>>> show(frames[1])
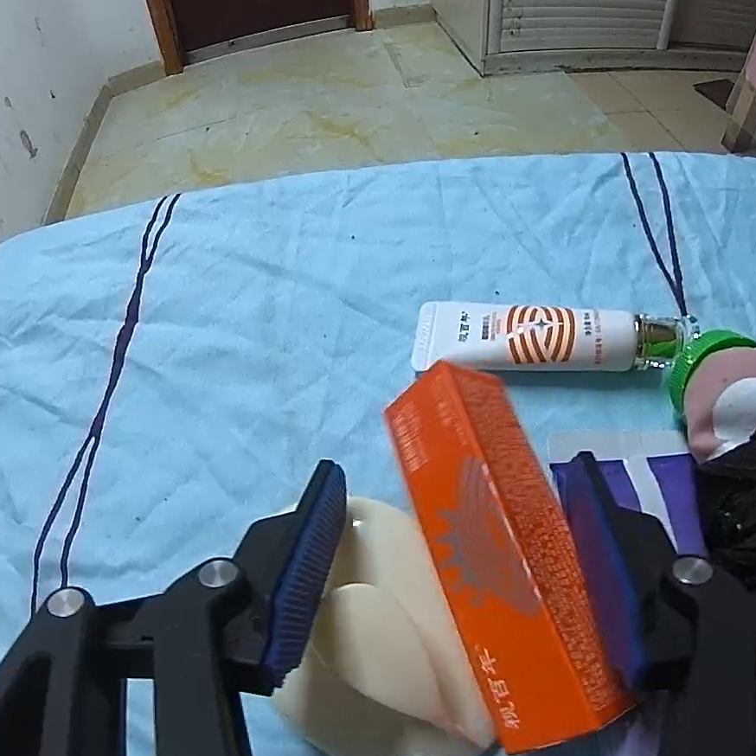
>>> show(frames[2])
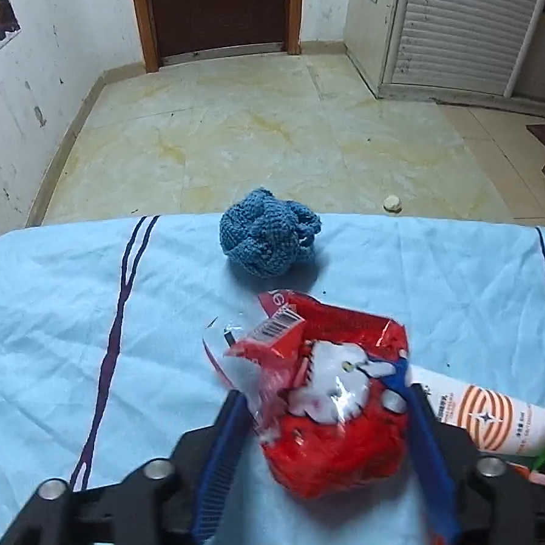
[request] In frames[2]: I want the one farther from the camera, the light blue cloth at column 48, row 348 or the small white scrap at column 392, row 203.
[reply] the small white scrap
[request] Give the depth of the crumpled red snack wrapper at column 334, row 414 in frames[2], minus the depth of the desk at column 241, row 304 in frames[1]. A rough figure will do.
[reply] -0.07m
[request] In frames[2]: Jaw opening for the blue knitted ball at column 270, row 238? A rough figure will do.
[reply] 0.04m
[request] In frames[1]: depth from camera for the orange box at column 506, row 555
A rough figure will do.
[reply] 0.10m
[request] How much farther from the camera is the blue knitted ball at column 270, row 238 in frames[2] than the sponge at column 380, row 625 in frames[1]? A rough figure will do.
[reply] 0.04m
